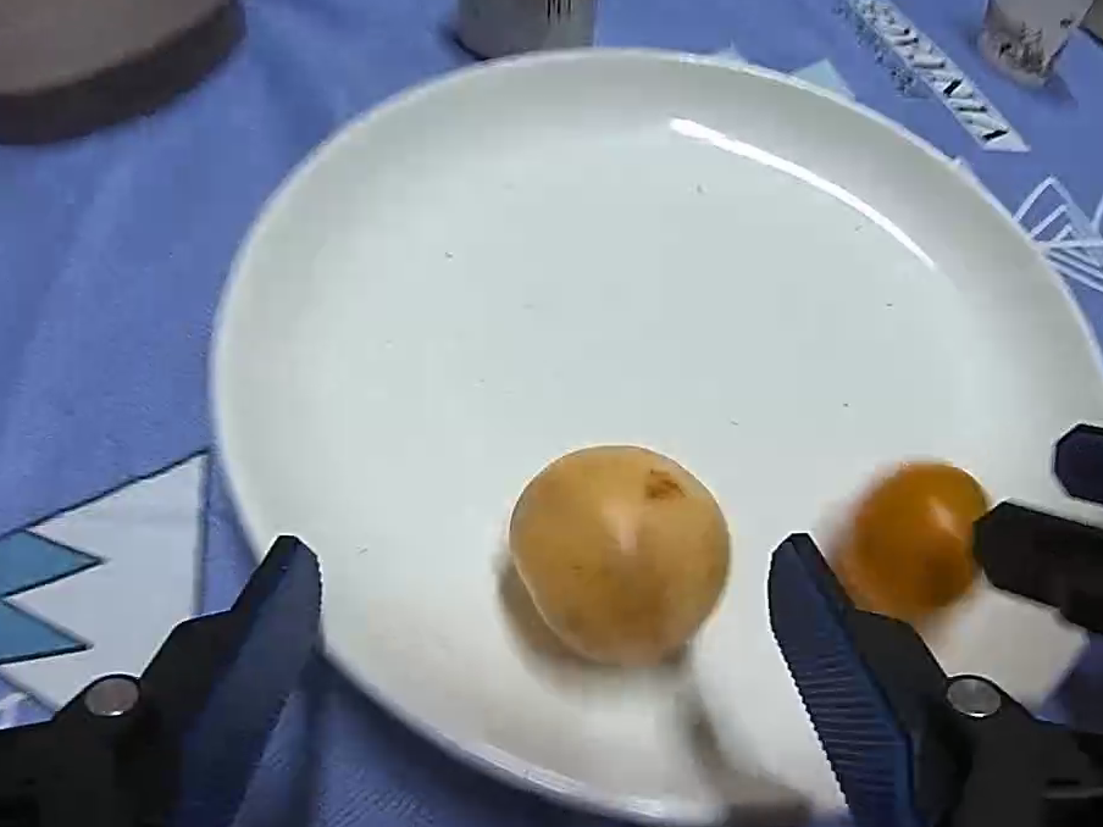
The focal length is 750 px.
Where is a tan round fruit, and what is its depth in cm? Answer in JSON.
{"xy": [620, 553], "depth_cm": 13.4}
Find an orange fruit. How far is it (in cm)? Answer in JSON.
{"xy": [910, 534], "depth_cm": 14.8}
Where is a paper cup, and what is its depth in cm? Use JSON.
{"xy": [1038, 4], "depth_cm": 34.2}
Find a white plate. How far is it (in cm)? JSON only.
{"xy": [666, 278], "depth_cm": 23.7}
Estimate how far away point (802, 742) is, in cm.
13.9
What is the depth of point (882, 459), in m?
0.198
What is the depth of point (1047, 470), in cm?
18.4
